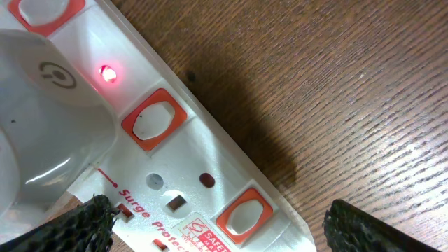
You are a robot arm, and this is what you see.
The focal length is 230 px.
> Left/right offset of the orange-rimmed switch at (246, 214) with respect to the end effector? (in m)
0.011 meters to the right
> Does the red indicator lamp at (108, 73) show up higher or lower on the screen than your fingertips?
Higher
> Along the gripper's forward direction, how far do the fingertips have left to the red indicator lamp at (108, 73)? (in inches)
0.4 inches
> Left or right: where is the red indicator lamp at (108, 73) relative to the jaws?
Left
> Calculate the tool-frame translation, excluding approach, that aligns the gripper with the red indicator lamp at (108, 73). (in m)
0.042 meters to the left, then 0.054 meters up
